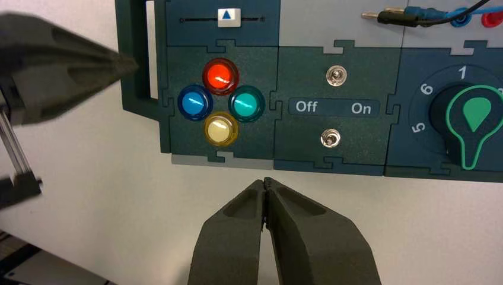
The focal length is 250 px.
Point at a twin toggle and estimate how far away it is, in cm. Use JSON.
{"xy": [336, 75], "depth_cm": 21.2}
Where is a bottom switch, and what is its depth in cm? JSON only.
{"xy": [330, 138], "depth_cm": 22.3}
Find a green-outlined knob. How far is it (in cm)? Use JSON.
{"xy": [475, 119], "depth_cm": 18.7}
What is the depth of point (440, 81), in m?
0.20
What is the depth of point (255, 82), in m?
0.22
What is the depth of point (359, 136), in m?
0.22
